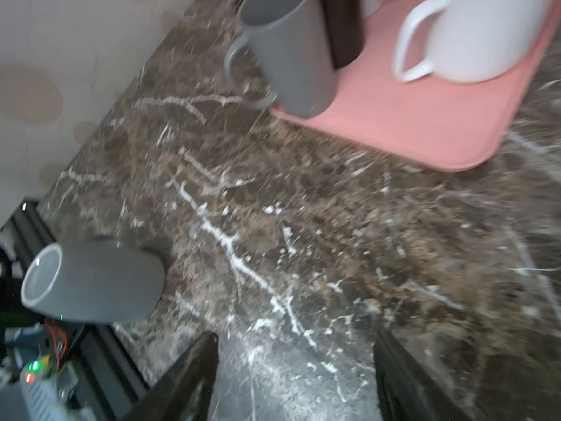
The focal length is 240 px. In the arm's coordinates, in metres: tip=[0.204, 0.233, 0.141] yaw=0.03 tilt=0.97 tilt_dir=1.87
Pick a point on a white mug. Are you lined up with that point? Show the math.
White mug: at (482, 34)
Spot straight below the gripper: (347, 336)
Gap right in the image ~ 0.148 m
Gap up in the image ~ 0.215 m
Image right, in the arm's axes = (cos(yaw), sin(yaw)) = (cos(0.03), sin(0.03)) = (1.000, 0.030)
Image up, in the arm's axes = (-sin(yaw), cos(yaw)) = (-0.030, 1.000)
Move = gap right * image right + gap up * image up = 0.148 * (1.000, 0.030) + 0.215 * (-0.030, 1.000) = (0.142, 0.219) m
New position = tip + move = (0.204, 0.233) + (0.142, 0.219) = (0.346, 0.452) m
Distance to move = sqrt(0.142**2 + 0.219**2) = 0.261 m
Lined up (within 0.02 m)? 0.261 >= 0.02, so no
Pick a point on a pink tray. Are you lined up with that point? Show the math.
Pink tray: at (431, 120)
Spot straight below the gripper: (347, 336)
Gap right in the image ~ 0.109 m
Gap up in the image ~ 0.187 m
Image right, in the arm's axes = (cos(yaw), sin(yaw)) = (cos(0.03), sin(0.03)) = (1.000, 0.030)
Image up, in the arm's axes = (-sin(yaw), cos(yaw)) = (-0.030, 1.000)
Move = gap right * image right + gap up * image up = 0.109 * (1.000, 0.030) + 0.187 * (-0.030, 1.000) = (0.103, 0.190) m
New position = tip + move = (0.204, 0.233) + (0.103, 0.190) = (0.307, 0.423) m
Distance to move = sqrt(0.103**2 + 0.190**2) = 0.216 m
Lined up (within 0.02 m)? 0.216 >= 0.02, so no
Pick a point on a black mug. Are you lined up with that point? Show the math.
Black mug: at (345, 31)
Spot straight below the gripper: (347, 336)
Gap right in the image ~ 0.038 m
Gap up in the image ~ 0.304 m
Image right, in the arm's axes = (cos(yaw), sin(yaw)) = (cos(0.03), sin(0.03)) = (1.000, 0.030)
Image up, in the arm's axes = (-sin(yaw), cos(yaw)) = (-0.030, 1.000)
Move = gap right * image right + gap up * image up = 0.038 * (1.000, 0.030) + 0.304 * (-0.030, 1.000) = (0.029, 0.305) m
New position = tip + move = (0.204, 0.233) + (0.029, 0.305) = (0.233, 0.538) m
Distance to move = sqrt(0.029**2 + 0.305**2) = 0.306 m
Lined up (within 0.02 m)? 0.306 >= 0.02, so no
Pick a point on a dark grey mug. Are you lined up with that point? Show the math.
Dark grey mug: at (284, 34)
Spot straight below the gripper: (347, 336)
Gap right in the image ~ -0.013 m
Gap up in the image ~ 0.230 m
Image right, in the arm's axes = (cos(yaw), sin(yaw)) = (cos(0.03), sin(0.03)) = (1.000, 0.030)
Image up, in the arm's axes = (-sin(yaw), cos(yaw)) = (-0.030, 1.000)
Move = gap right * image right + gap up * image up = -0.013 * (1.000, 0.030) + 0.230 * (-0.030, 1.000) = (-0.020, 0.230) m
New position = tip + move = (0.204, 0.233) + (-0.020, 0.230) = (0.184, 0.463) m
Distance to move = sqrt((-0.020)**2 + 0.230**2) = 0.231 m
Lined up (within 0.02 m)? 0.231 >= 0.02, so no
